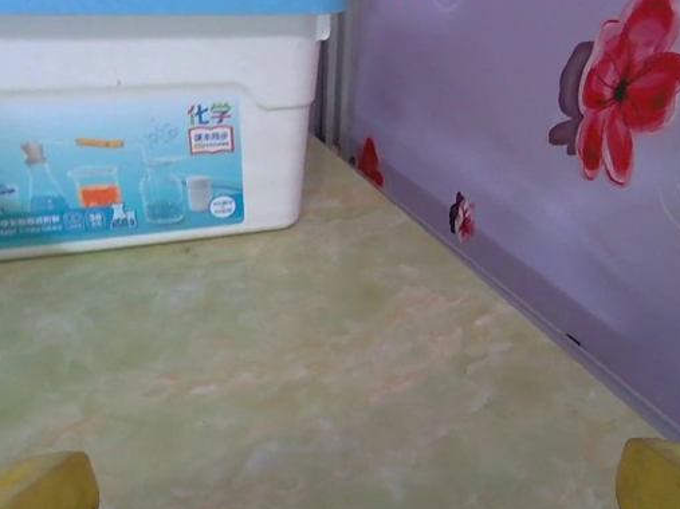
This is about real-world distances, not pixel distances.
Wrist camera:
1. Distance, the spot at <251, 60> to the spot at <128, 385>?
It's about 207 millimeters.
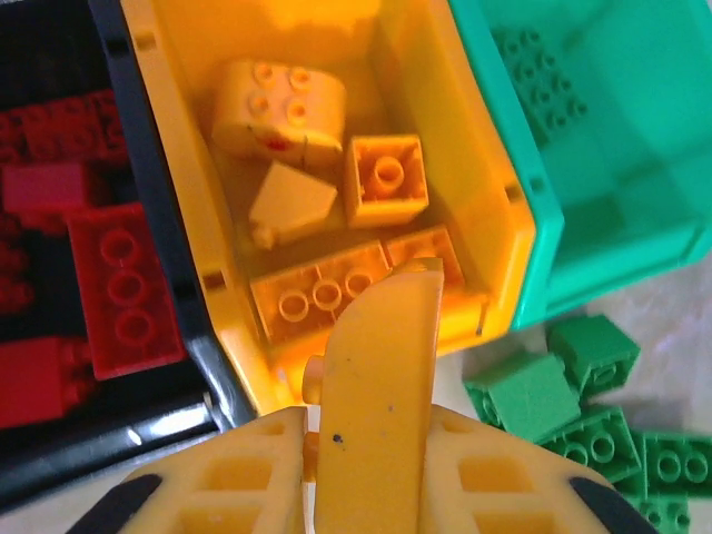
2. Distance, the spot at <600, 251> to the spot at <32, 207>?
It's about 254 millimeters.
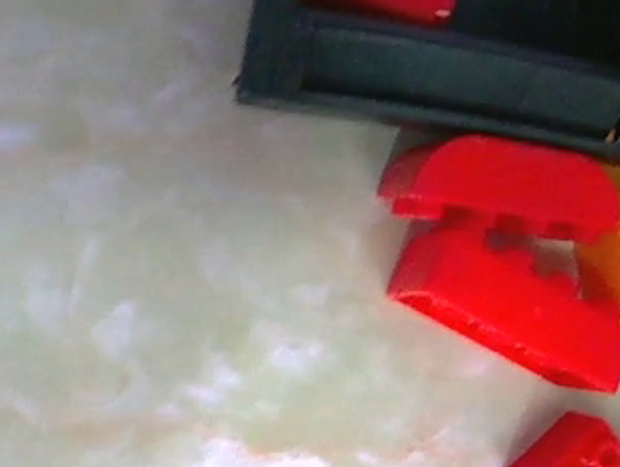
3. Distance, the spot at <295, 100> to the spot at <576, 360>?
It's about 103 millimeters.
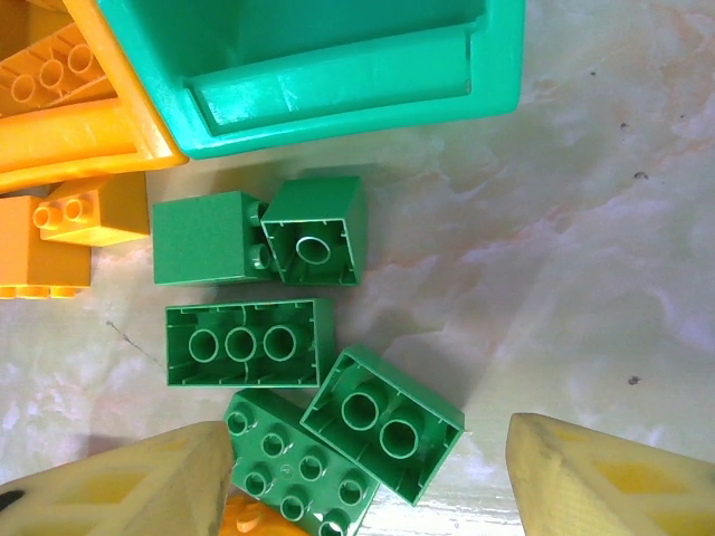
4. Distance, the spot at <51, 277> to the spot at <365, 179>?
It's about 144 millimeters.
